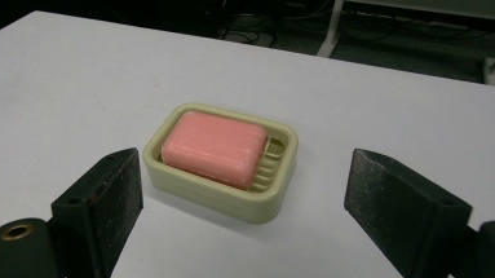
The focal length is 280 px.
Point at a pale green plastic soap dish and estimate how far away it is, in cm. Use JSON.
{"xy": [252, 204], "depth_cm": 20.7}
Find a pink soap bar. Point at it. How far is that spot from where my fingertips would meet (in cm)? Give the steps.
Where the fingertips would meet: at (242, 171), depth ≈ 11.2 cm
Pink soap bar: at (213, 145), depth ≈ 22.3 cm
Ahead = object depth - fingertip depth = 22.3 - 11.2 = 11.1 cm
Right of the fingertips ≈ -1.4 cm
Down from the fingertips ≈ -1.4 cm
Distance = √(ahead² + right² + down²) = √(11.1² + (-1.4)² + (-1.4)²) = 11.3 cm
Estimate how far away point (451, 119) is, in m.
0.280
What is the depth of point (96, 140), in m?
0.301
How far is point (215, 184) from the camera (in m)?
0.214
